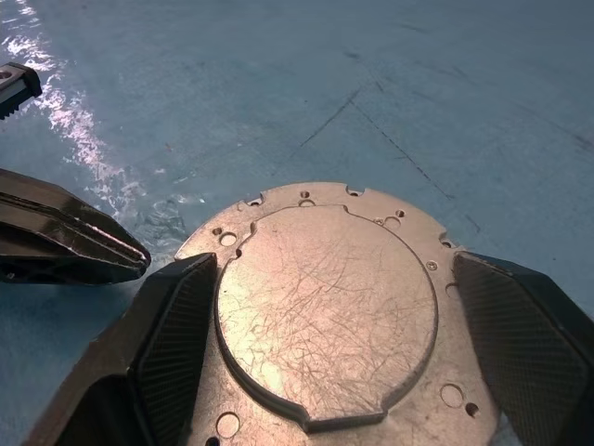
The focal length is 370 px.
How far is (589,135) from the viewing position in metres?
0.191

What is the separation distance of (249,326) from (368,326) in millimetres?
29

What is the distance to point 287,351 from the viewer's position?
8.4 centimetres

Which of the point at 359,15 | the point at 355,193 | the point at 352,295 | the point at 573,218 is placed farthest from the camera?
the point at 359,15

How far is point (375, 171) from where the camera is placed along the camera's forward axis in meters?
0.181

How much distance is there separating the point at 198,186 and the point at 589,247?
172 millimetres

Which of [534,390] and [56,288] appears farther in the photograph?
[56,288]

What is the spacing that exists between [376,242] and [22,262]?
0.342 ft

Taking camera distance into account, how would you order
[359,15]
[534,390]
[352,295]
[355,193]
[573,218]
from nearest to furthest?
1. [534,390]
2. [352,295]
3. [355,193]
4. [573,218]
5. [359,15]

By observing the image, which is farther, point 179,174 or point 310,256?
point 179,174

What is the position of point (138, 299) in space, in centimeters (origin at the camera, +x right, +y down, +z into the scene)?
(-3.0, 1.5, 7.2)

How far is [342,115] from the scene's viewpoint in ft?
0.688

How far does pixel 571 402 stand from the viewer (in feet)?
0.199

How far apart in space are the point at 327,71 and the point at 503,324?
8.04 inches

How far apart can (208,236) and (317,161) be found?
9.0cm

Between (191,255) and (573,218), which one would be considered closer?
(191,255)

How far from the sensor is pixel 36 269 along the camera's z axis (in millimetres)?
112

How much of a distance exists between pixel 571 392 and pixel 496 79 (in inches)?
8.70

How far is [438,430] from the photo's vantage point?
0.077 m

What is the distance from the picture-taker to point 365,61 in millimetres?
246

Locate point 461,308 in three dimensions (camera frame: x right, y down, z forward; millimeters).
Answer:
(44, 22, 94)

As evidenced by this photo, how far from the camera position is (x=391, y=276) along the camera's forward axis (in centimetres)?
9.7

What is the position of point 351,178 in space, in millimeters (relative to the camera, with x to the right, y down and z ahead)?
(29, -22, 178)
